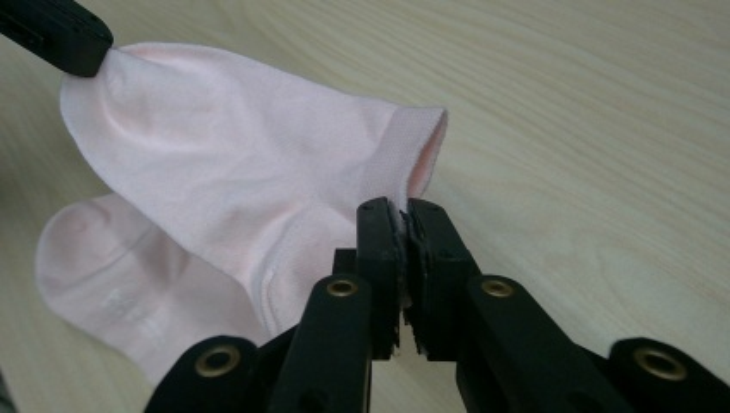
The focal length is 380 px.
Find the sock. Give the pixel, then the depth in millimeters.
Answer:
(233, 172), 116 millimeters

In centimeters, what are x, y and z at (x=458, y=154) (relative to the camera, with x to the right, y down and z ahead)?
(5.4, -3.0, 21.2)

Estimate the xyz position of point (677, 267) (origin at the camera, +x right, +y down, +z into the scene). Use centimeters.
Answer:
(14.6, 2.9, 17.3)

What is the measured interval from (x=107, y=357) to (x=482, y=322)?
0.681 feet

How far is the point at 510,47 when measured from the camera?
23.9 cm

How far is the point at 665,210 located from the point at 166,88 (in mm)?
232

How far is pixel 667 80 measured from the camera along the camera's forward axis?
8.43 inches

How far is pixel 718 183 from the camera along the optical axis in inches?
7.33

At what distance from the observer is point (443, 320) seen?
0.075 meters

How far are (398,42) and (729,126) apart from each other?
0.630 feet

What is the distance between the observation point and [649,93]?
0.212m

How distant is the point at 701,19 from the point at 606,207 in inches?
5.76

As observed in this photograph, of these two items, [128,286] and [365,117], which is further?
[128,286]

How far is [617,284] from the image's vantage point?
0.568ft

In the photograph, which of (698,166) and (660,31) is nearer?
(698,166)

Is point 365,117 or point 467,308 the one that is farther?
point 365,117

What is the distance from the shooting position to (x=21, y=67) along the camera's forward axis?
297 millimetres

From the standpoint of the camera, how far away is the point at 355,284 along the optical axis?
0.233 ft
